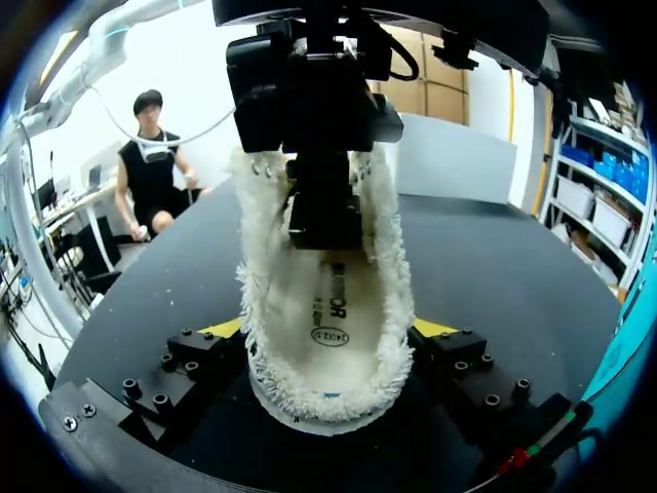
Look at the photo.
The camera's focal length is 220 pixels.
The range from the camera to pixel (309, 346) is 9.4 centimeters.
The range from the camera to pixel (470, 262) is 18.3 centimeters.
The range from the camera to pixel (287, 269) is 11.8 centimeters.
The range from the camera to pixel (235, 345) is 8.2 centimeters.
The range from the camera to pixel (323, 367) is 8.6 centimeters.
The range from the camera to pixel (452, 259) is 18.9 centimeters.
